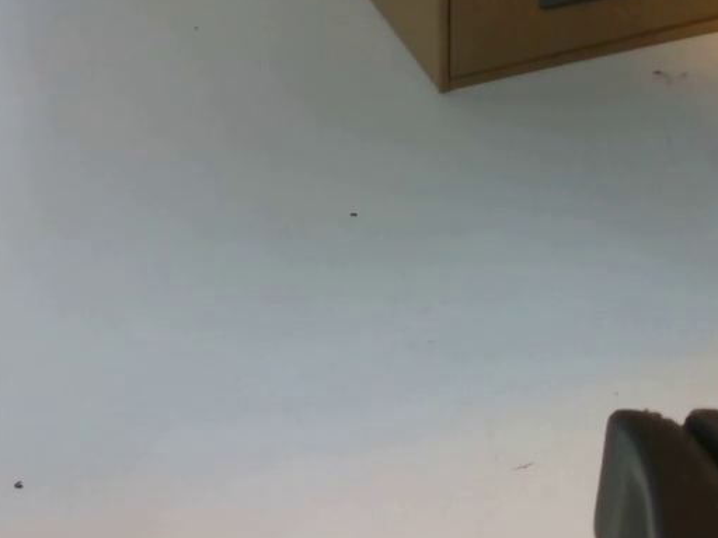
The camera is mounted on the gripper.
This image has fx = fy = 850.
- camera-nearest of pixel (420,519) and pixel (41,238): Pixel (420,519)
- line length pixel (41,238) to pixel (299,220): 0.10 m
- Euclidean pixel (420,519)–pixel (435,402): 0.04 m
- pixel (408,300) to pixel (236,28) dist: 0.21 m
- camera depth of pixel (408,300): 0.28 m
